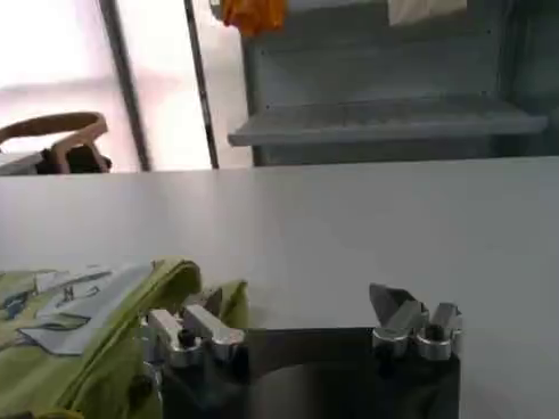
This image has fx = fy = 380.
Q: Now find how far pixel (x=302, y=108) is from pixel (x=18, y=282). Report lengths in cm.
A: Approximately 123.7 cm.
Q: Tell me the distance between pixel (x=50, y=126) and pixel (x=492, y=169). Report lengths in cm.
A: It's about 202.2 cm.
Q: is pixel (x=137, y=372) further away than 40 cm from cam
Write 1 for yes and 0 for no.
A: 0
Q: Pixel (x=50, y=126) is how far from the camera, in cm?
A: Around 189.8 cm.
Q: Which one's further back, pixel (x=18, y=282) or pixel (x=463, y=60)?
A: Pixel (x=463, y=60) is further away.
Q: Give the depth of pixel (x=302, y=108) relative to the camera. Report lengths in cm.
A: Approximately 141.3 cm.
